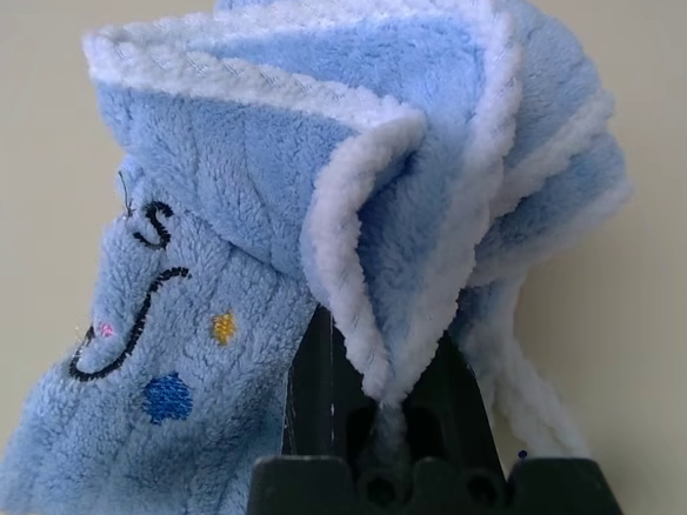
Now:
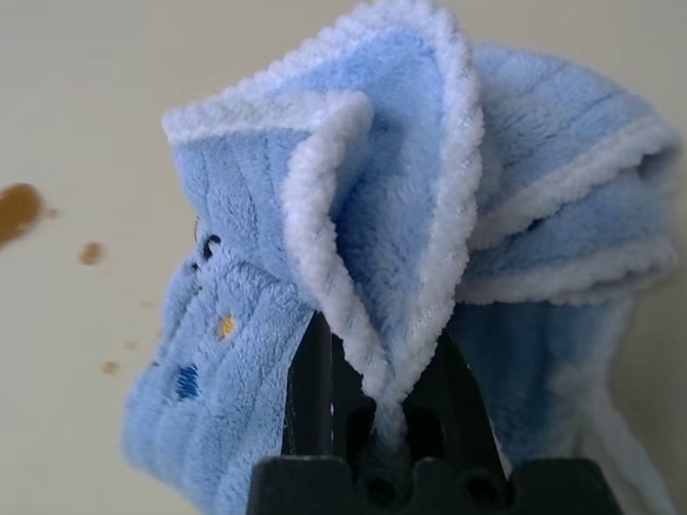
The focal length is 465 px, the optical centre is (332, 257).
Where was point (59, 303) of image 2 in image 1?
out of view
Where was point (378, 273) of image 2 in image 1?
moved
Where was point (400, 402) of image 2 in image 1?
moved
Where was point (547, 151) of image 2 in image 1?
moved
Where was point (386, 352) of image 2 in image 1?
moved
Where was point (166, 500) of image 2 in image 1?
out of view
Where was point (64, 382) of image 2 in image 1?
out of view
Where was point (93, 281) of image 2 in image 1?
out of view
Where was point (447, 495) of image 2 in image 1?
on the gripper
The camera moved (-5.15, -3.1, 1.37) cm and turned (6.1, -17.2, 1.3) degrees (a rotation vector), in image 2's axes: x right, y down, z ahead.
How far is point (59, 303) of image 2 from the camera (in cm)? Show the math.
Same point in image 1: out of view, so can't triangulate
Depth ≈ 19.7 cm
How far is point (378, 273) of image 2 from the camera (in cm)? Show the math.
Same point in image 1: it moved, so can't triangulate
Depth ≈ 9.4 cm
